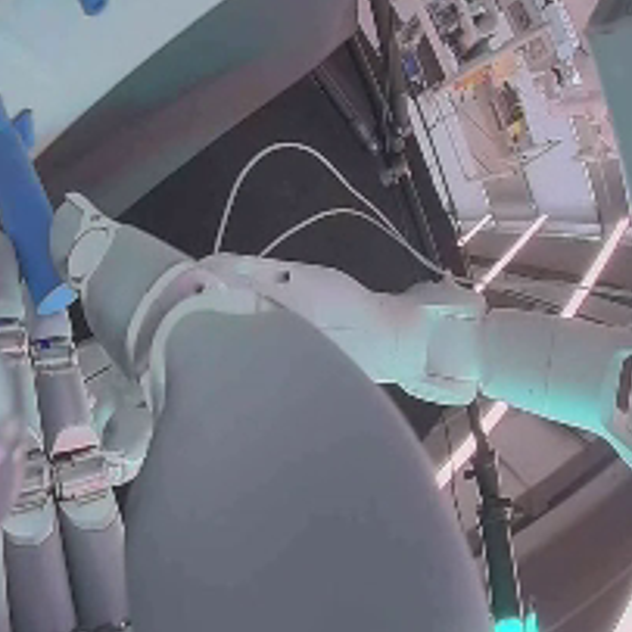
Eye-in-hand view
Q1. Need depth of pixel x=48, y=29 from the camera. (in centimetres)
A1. About 17.2 centimetres.

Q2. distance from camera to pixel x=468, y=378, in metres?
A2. About 0.450 metres.

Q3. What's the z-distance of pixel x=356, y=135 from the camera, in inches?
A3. About 29.6 inches.

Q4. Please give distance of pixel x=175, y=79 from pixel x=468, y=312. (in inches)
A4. About 13.7 inches.

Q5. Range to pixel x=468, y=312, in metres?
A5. About 0.455 metres.

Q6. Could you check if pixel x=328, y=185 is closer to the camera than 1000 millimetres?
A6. Yes.

